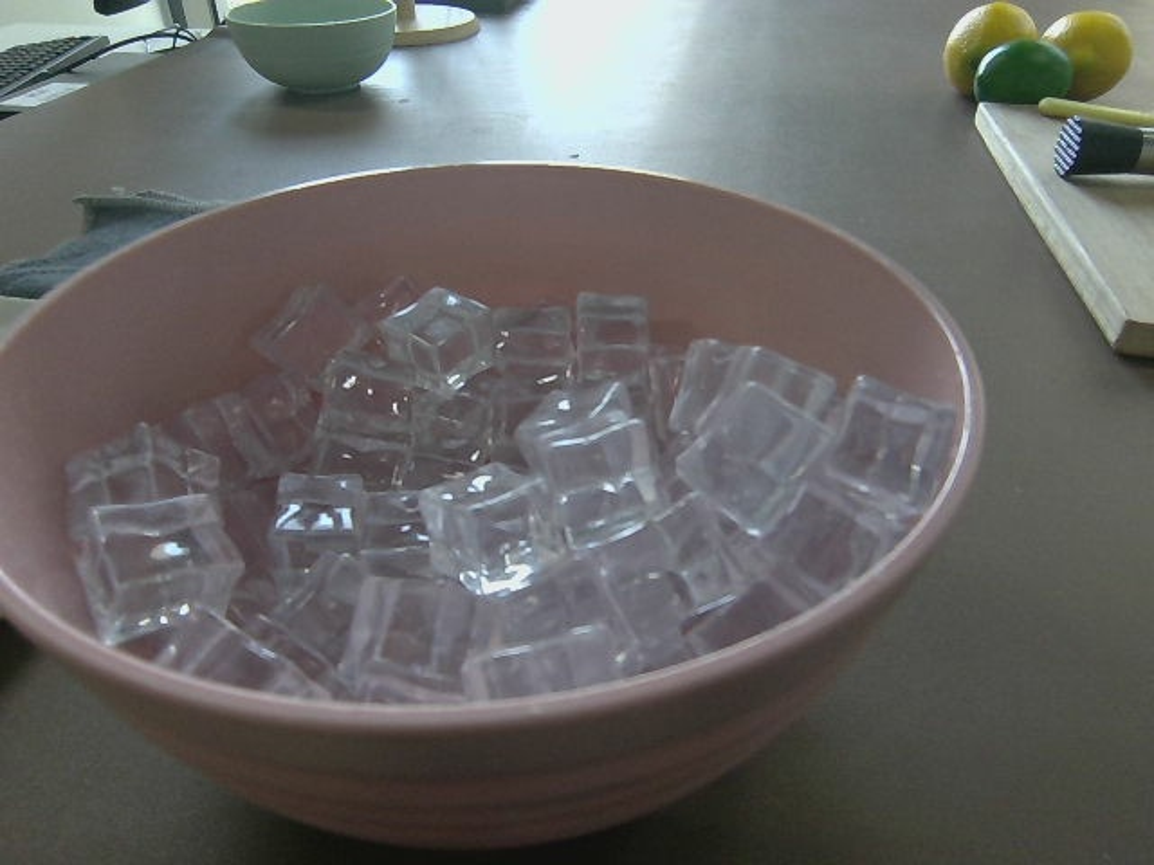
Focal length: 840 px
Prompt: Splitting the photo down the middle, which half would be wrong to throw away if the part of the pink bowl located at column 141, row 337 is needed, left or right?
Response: Left.

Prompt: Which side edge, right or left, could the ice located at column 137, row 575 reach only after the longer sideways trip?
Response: Right.

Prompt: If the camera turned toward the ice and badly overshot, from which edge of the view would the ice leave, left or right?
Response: Right.

